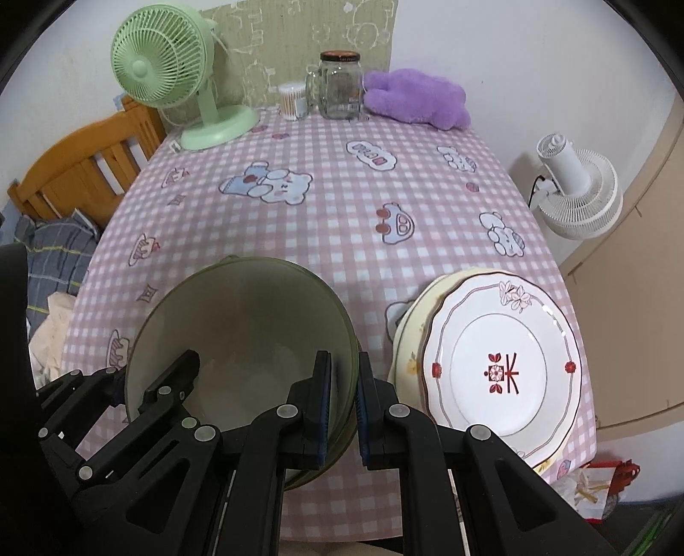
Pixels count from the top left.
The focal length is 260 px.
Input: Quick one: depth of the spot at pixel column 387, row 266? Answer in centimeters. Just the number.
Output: 27.5
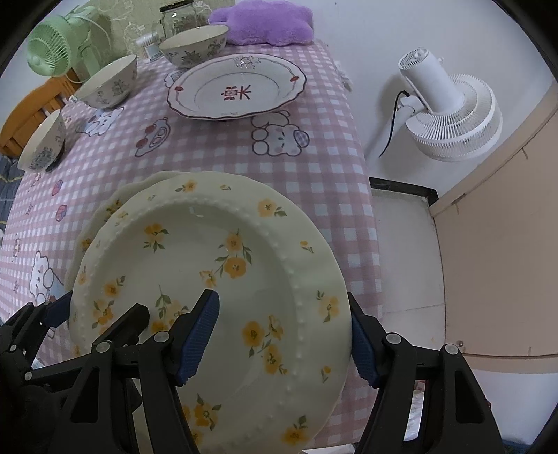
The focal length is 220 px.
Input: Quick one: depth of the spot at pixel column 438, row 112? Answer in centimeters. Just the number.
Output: 32.1
